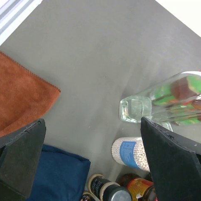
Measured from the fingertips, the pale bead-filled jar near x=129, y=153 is 174 mm away.
